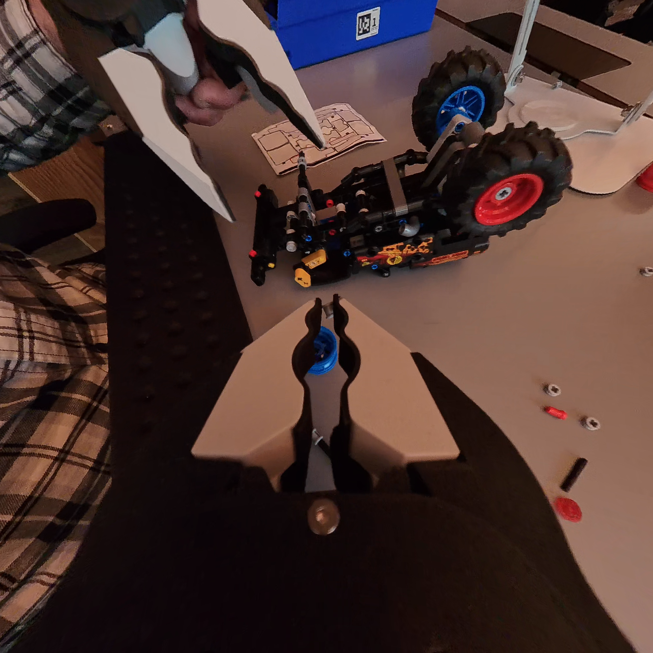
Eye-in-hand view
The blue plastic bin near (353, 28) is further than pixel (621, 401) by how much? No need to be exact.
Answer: by 25 cm
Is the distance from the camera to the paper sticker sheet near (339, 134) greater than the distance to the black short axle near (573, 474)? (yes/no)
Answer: Yes
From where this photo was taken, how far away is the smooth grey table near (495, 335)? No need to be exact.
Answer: About 21 cm from the camera.
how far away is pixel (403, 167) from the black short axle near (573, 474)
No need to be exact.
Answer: roughly 22 cm
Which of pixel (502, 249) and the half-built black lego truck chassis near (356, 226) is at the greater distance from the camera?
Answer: Pixel (502, 249), I'd say.
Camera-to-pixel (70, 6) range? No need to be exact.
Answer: Close to 14 cm.
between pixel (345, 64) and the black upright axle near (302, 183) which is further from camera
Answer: Pixel (345, 64), it's more distant.
